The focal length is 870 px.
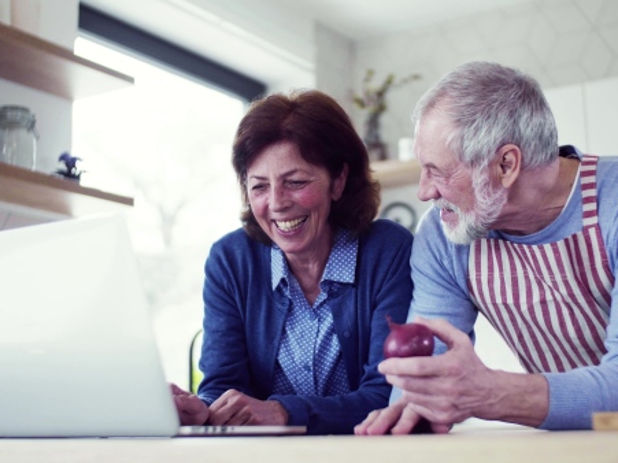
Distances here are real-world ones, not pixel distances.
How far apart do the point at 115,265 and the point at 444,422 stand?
50 centimetres

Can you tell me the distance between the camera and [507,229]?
165 cm

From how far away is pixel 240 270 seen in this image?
1.86 metres

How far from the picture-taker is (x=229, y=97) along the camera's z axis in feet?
14.2

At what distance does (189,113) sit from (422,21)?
4.21 ft

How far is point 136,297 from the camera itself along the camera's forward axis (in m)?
1.02

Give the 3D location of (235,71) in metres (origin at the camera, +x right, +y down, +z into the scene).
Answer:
(-0.37, -0.79, 4.34)

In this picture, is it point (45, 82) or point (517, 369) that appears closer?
point (45, 82)

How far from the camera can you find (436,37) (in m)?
4.38

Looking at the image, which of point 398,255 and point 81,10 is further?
point 81,10

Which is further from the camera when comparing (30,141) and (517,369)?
(517,369)

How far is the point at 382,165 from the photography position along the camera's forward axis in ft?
13.5

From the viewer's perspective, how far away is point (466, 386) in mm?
1156

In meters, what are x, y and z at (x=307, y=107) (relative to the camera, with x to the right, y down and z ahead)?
(0.00, -0.26, 1.86)

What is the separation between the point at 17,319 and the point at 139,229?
2.56 m

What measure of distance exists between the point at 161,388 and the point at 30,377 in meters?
0.22

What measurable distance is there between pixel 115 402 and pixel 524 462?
2.04 feet

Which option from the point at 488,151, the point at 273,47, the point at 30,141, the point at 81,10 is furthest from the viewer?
the point at 273,47

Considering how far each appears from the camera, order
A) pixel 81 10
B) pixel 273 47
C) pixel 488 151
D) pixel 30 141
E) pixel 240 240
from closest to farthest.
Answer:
pixel 488 151
pixel 240 240
pixel 30 141
pixel 81 10
pixel 273 47

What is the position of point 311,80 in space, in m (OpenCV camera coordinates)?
(0.01, -0.76, 4.39)

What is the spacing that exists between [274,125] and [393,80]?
2.75 meters

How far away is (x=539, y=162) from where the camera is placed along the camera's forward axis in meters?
1.57

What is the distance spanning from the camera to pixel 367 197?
1.92m
